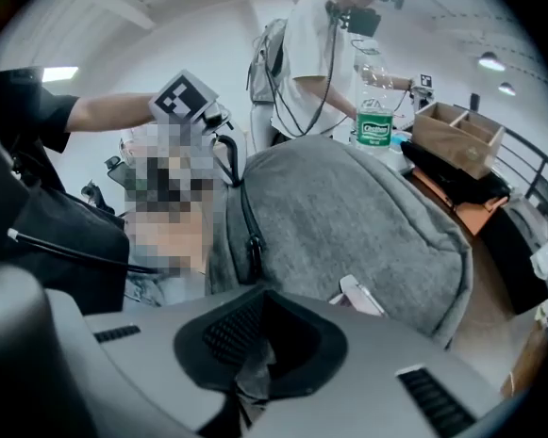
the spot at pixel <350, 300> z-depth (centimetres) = 11
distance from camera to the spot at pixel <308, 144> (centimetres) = 24
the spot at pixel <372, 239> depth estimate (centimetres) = 14
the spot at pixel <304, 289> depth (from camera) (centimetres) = 12
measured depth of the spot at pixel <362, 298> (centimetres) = 11
